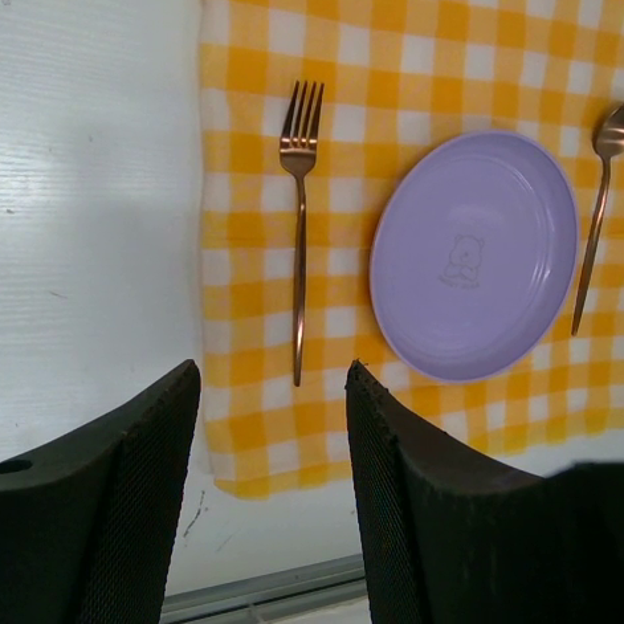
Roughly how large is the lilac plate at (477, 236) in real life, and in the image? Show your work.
Real span ~ 19.7 cm
Edge pixels: (474, 133), (474, 379)
Span in the image = 379 - 133 = 246 px
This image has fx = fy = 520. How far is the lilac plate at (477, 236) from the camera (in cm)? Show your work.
Distance = focal length * real span / span in the image = 520 * 19.7 / 246 = 41.6 cm
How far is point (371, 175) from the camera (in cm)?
37.9
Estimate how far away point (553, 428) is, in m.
0.502
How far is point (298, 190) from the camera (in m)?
0.361
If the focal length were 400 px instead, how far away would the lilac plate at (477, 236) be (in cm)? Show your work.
Distance = focal length * real span / span in the image = 400 * 19.7 / 246 = 32.0 cm
